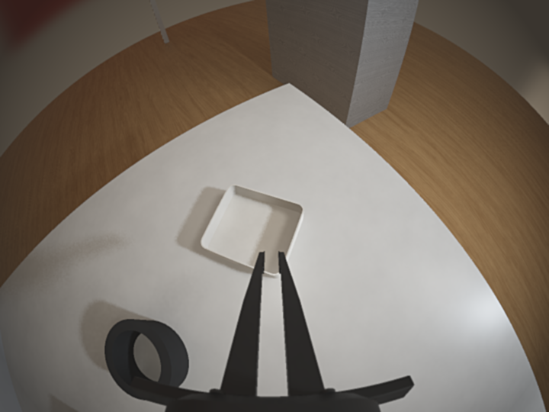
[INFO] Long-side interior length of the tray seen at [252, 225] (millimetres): 106
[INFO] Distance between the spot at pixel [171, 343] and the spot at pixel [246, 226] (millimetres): 181
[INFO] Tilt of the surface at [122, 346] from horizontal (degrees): 90
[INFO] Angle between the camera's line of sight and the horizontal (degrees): 63
